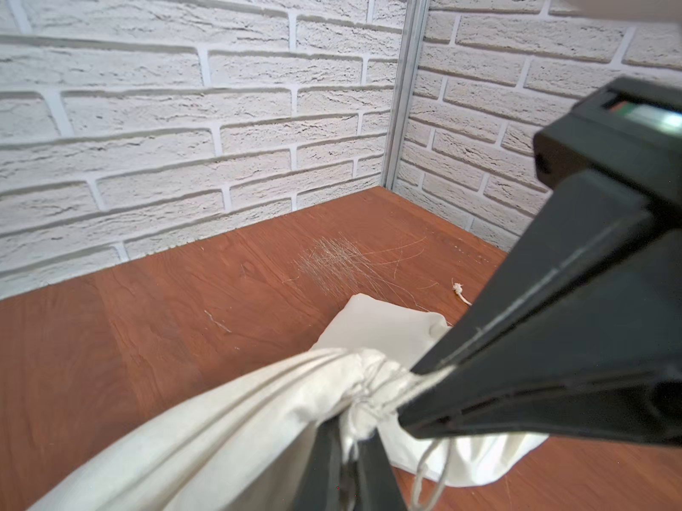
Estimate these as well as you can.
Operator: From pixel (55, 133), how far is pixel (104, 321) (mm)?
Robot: about 220 millimetres
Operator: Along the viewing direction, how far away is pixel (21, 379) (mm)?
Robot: about 286 millimetres
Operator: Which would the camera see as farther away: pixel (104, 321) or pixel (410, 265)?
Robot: pixel (410, 265)
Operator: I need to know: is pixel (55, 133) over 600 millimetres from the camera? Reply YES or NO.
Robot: NO
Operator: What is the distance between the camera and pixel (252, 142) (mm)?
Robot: about 518 millimetres
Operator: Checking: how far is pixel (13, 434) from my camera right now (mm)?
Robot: about 248 millimetres
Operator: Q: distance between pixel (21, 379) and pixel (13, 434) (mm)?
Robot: about 58 millimetres
